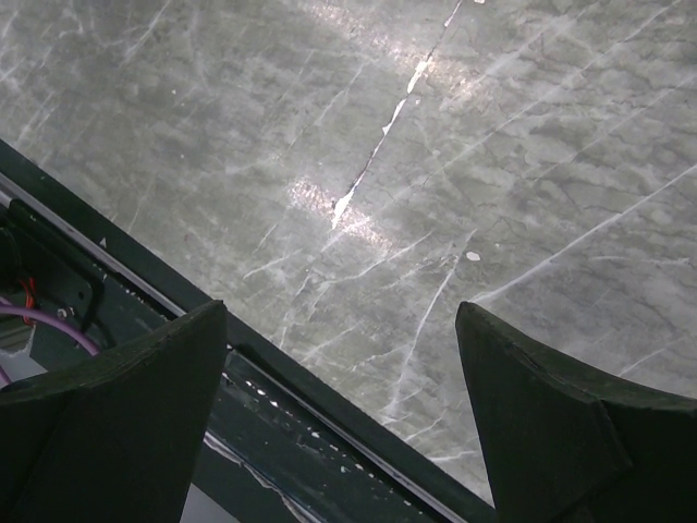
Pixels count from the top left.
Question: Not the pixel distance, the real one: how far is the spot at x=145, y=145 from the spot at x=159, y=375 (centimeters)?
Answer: Approx. 26.9 centimeters.

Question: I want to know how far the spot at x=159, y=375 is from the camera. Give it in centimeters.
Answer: Approx. 9.9 centimeters.

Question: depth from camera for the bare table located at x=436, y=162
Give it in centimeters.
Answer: Approx. 25.3 centimeters.

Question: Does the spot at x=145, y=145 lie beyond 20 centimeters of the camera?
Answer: Yep.

